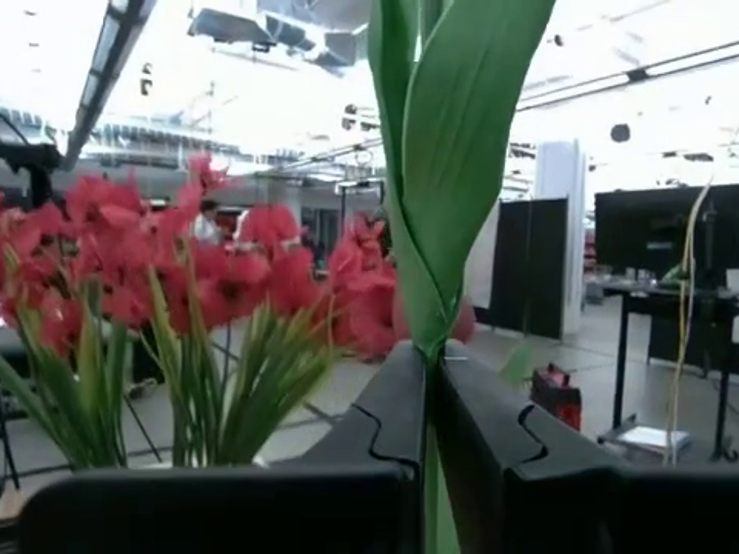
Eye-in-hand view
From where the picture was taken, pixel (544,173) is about 522 centimetres away.
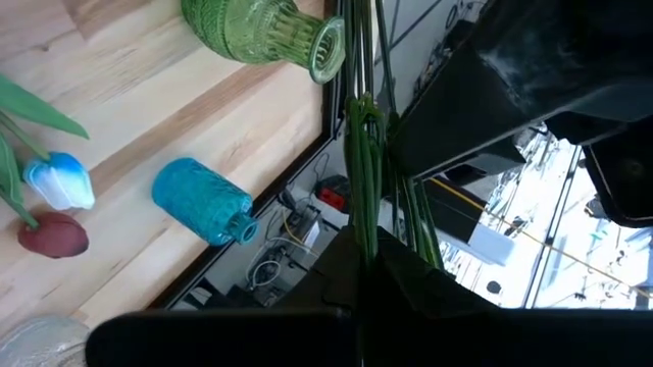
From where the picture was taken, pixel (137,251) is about 36 centimetres away.
